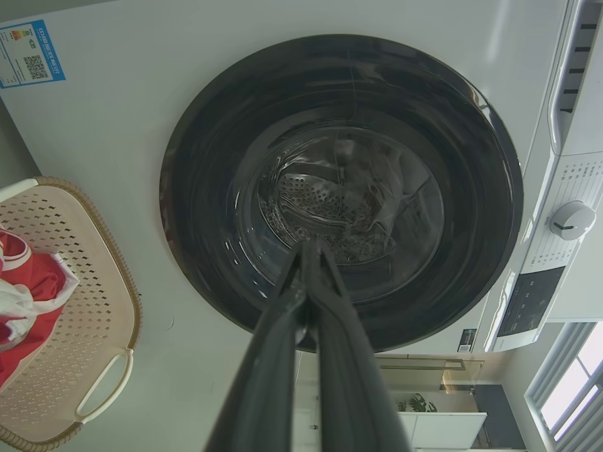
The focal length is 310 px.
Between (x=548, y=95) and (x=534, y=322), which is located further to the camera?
(x=534, y=322)

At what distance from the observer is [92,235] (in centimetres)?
42.4

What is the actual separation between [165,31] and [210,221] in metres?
0.242

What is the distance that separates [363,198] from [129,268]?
41.8 centimetres

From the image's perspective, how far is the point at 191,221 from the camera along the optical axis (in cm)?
44.4

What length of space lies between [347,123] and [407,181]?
115 mm

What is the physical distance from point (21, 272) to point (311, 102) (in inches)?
17.09

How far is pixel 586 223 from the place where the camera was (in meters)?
0.391

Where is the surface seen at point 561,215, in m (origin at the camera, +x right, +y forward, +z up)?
(0.351, 0.394, 0.014)

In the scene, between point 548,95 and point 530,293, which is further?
point 530,293

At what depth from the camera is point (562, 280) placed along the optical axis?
457 mm

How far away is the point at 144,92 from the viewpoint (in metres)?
0.390

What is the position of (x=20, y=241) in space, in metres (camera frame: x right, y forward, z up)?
(-0.369, 0.389, -0.020)

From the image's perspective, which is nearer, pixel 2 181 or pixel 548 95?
pixel 548 95

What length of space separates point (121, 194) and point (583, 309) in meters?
0.803

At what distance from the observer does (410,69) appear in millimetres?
328

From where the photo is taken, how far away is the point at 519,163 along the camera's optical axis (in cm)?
36.1

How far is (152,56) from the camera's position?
1.216 feet

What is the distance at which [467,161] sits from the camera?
14.13 inches

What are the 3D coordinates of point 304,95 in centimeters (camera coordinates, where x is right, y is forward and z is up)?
(0.5, 36.1, 15.2)
